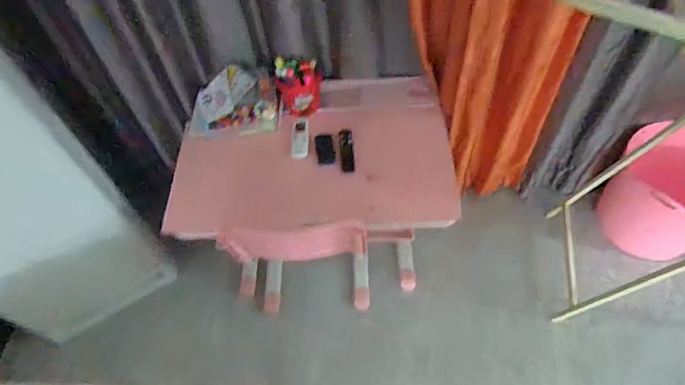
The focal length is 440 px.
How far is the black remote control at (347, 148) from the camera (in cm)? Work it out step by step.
Edges: (345, 129), (348, 172)
Physical size parallel to the image plane ≈ 12.8 cm
Size in pixels = √((348 − 345)² + (172 − 129)²) = 43 px
Distance from the camera = focal length × physical size / size in pixels = 440 × 12.8 / 43 = 131.0 cm
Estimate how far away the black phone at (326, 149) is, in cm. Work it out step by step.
Edges: (321, 134), (327, 165)
Physical size parallel to the image plane ≈ 9.1 cm
Size in pixels = √((327 − 321)² + (165 − 134)²) = 32 px
Distance from the camera = focal length × physical size / size in pixels = 440 × 9.1 / 32 = 125.1 cm
